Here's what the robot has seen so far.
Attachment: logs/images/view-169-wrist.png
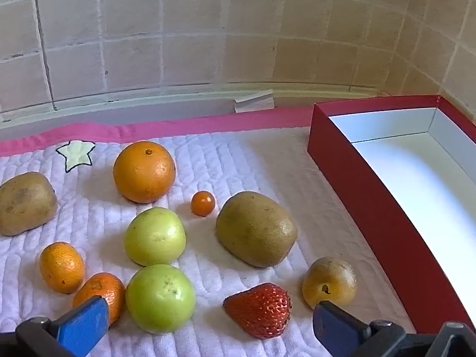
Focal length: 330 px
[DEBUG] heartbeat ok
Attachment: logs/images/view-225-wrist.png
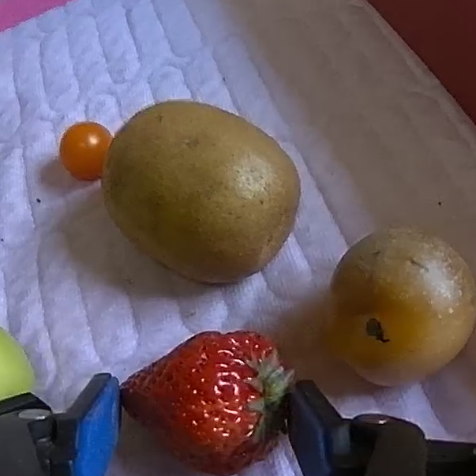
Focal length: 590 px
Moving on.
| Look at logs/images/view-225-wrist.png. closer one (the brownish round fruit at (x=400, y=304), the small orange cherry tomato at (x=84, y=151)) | The brownish round fruit |
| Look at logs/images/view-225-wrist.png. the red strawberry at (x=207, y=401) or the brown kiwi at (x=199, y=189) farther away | The brown kiwi |
